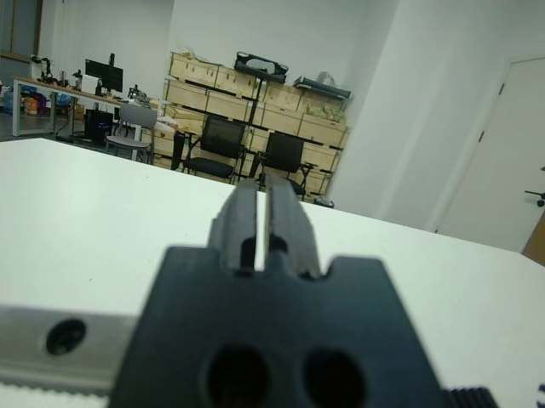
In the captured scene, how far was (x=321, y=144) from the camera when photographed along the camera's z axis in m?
2.690

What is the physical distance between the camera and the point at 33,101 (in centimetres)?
320.6

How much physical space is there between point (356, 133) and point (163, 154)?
188.5 centimetres

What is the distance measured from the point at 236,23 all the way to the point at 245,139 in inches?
48.62

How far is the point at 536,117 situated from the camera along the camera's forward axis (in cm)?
171.7

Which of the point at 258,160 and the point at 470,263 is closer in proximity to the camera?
the point at 470,263

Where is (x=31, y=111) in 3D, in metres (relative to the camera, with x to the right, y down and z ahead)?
(-2.987, -1.242, 3.268)

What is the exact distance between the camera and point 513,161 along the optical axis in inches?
71.49

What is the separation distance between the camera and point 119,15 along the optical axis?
3.152m

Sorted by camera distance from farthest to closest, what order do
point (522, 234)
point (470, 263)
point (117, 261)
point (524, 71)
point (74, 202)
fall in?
1. point (524, 71)
2. point (522, 234)
3. point (470, 263)
4. point (74, 202)
5. point (117, 261)

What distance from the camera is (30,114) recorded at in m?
3.325

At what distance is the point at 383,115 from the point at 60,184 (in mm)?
2558

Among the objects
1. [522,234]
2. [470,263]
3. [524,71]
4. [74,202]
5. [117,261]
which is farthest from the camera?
[524,71]

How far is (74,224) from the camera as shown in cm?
28.7

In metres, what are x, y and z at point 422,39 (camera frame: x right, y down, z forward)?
(1.424, -1.433, 2.135)

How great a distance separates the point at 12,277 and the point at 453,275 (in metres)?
0.596

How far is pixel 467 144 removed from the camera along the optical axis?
2.289 meters

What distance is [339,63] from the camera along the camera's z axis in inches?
108.45

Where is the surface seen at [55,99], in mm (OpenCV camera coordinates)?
(-2488, -1315, 3062)

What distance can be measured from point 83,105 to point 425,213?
14.017 ft

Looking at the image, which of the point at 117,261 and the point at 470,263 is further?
the point at 470,263

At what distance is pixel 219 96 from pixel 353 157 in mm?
1515

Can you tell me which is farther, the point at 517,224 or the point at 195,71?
the point at 195,71
